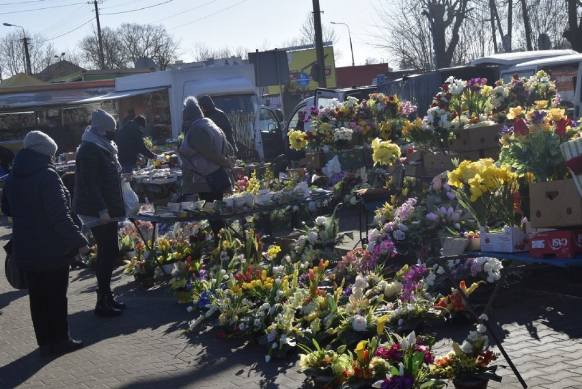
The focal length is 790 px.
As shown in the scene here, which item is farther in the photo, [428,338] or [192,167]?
[192,167]

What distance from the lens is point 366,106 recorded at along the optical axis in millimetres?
12664

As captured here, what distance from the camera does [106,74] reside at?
36500mm

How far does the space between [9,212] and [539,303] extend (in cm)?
461

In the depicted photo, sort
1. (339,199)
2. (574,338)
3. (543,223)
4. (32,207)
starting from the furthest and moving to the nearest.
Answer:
(339,199)
(32,207)
(574,338)
(543,223)

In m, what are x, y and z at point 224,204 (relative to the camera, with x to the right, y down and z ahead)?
(-0.72, 0.11, 8.48)

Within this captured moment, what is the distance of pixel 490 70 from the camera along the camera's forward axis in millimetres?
17609

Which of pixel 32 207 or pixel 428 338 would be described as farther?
pixel 32 207

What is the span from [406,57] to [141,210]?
28960 mm

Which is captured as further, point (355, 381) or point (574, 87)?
point (574, 87)

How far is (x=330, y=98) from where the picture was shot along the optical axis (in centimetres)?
1706

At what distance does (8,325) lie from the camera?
7945 mm

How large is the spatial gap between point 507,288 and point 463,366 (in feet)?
8.23

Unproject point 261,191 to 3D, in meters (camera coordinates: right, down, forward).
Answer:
(-0.34, -0.04, 8.97)

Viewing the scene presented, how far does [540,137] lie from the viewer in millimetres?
4676

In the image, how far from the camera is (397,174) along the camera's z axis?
372 inches

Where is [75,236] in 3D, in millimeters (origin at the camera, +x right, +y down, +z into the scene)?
(-1754, 339, 6398)

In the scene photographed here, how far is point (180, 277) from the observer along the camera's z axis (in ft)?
26.6

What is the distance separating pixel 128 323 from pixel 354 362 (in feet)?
10.7

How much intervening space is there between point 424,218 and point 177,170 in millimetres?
7928

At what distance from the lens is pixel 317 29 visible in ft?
73.2

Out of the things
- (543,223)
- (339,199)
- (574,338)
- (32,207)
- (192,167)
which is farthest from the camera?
(339,199)

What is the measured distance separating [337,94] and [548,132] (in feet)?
40.2
